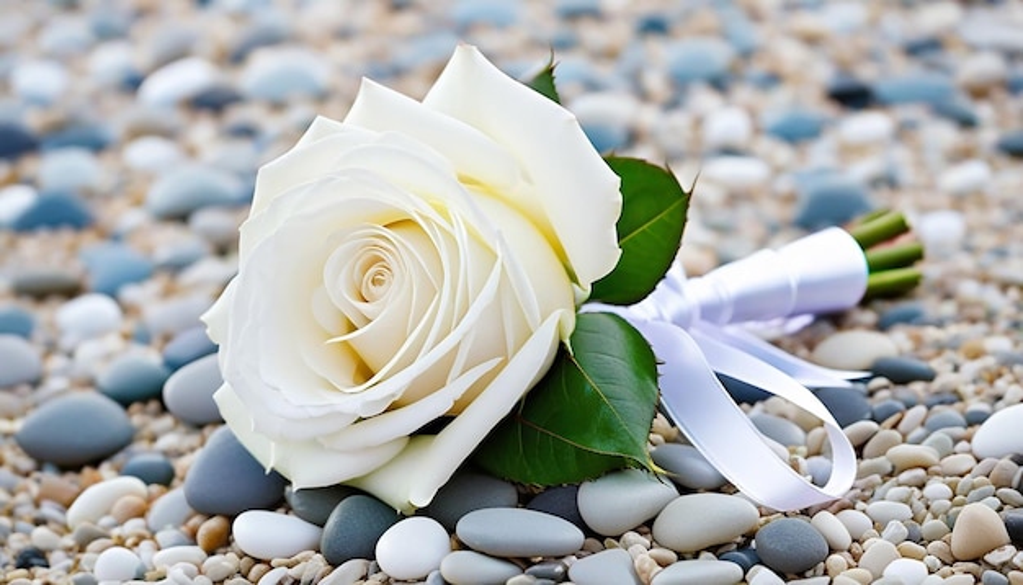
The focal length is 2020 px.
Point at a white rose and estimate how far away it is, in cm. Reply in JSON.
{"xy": [409, 281], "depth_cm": 39.5}
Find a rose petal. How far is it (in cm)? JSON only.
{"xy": [541, 156], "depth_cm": 40.0}
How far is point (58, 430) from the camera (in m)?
0.493
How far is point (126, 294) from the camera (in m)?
0.602
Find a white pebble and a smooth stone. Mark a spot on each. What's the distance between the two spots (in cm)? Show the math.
White pebble: pixel (273, 535), depth ≈ 42.5 cm
Smooth stone: pixel (518, 533), depth ≈ 40.1 cm
Difference in the image plane ≈ 5.2 cm
Depth difference = 42.5 - 40.1 = 2.4 cm
Distance = sqrt(difference in the image plane^2 + depth difference^2) = sqrt(5.2^2 + 2.4^2) = 5.7 cm
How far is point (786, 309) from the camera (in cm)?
49.9
